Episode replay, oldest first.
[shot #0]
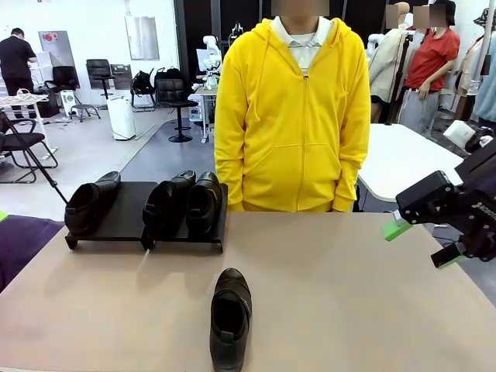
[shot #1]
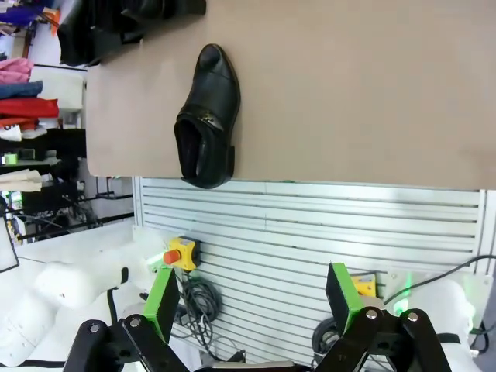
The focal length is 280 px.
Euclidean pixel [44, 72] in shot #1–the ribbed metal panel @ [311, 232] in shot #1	212 centimetres.
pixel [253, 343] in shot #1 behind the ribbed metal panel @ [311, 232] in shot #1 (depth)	13 centimetres.
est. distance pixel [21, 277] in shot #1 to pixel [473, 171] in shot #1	113 centimetres.
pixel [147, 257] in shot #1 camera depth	79 centimetres.
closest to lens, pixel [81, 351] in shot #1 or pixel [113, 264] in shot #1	Pixel [81, 351] in shot #1.
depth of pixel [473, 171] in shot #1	31 centimetres.
